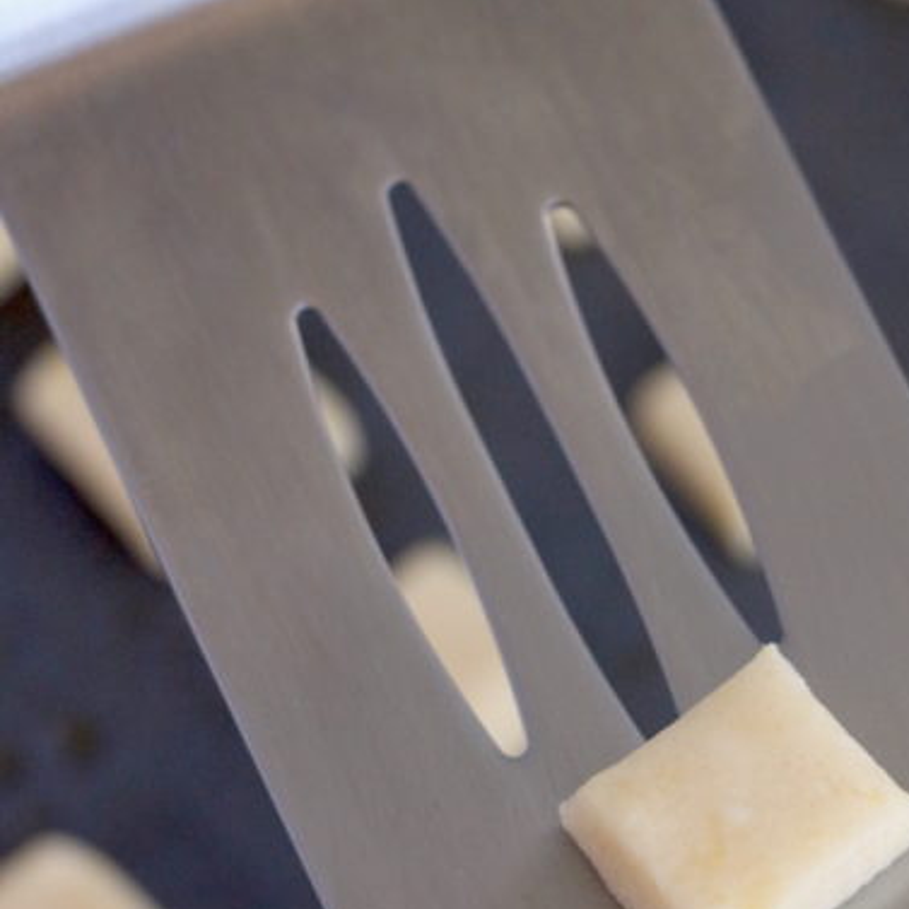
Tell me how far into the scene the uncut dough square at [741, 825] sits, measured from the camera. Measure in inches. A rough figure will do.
14 in
